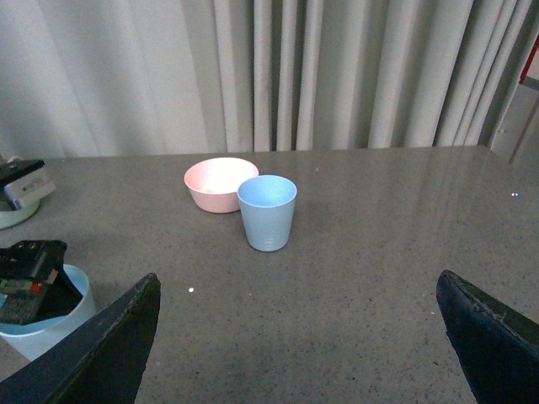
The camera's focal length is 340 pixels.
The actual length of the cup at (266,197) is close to one hundred three millimetres.
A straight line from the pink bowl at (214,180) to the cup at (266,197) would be one hundred fifty-one millimetres long.
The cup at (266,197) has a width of sixty-three millimetres.
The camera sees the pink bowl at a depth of five hundred eighty-three millimetres.
